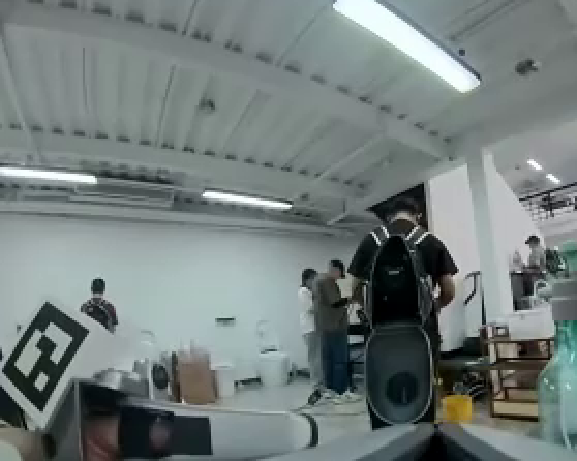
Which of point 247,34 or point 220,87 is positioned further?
point 220,87

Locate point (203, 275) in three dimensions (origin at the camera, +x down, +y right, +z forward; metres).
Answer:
(0.673, -1.319, 5.145)

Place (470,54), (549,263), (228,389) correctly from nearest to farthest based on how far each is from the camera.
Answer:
(470,54) → (549,263) → (228,389)

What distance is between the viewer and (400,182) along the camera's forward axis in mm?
3890

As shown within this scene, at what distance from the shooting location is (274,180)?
14.078 ft

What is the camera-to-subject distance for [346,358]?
3817mm

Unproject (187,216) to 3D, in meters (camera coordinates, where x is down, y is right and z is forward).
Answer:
(-0.221, -1.502, 5.006)

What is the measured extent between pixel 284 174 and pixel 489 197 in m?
2.623

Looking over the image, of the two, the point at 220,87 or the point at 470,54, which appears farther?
the point at 220,87

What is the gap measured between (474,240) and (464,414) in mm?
2678

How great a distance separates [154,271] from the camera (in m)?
4.918

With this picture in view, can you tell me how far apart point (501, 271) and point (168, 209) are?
4.536 m

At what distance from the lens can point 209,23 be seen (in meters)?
2.126

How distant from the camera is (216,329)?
199.11 inches

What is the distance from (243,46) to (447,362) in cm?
354.8

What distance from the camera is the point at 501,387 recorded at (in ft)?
6.696

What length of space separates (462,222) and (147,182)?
4238mm

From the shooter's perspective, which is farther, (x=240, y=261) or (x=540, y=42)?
(x=240, y=261)

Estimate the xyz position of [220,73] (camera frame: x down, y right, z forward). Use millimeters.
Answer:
(-1129, -553, 2371)

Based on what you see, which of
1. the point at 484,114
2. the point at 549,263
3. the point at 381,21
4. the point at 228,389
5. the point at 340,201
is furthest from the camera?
the point at 340,201

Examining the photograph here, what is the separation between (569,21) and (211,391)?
17.739 ft

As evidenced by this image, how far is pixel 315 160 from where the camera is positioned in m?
4.068

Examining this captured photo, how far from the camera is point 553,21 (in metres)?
1.460
